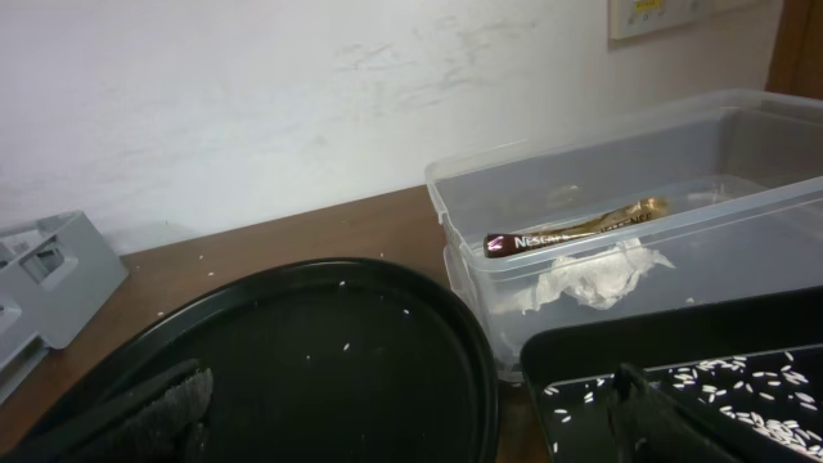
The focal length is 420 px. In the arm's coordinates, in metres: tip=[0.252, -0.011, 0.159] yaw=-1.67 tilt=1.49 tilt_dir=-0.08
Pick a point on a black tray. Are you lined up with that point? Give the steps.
Black tray: pixel (341, 346)
Where the gripper would land if lowered vertically: below the image
Offset right in the image ~ -0.097 m
Offset up in the image ~ 0.198 m
Image right, in the arm's axes = (cos(yaw), sin(yaw)) = (cos(-1.67), sin(-1.67)) = (-0.099, -0.995)
Image up, in the arm's axes = (-sin(yaw), cos(yaw)) = (0.995, -0.099)
Move = offset right * image right + offset up * image up = -0.097 * (-0.099, -0.995) + 0.198 * (0.995, -0.099) = (0.207, 0.077) m
New position = tip + move = (0.252, -0.011) + (0.207, 0.077) = (0.459, 0.066) m
Length of the move = sqrt(0.207**2 + 0.077**2) = 0.221 m
Lined up (within 0.02 m)? 0.221 >= 0.02, so no
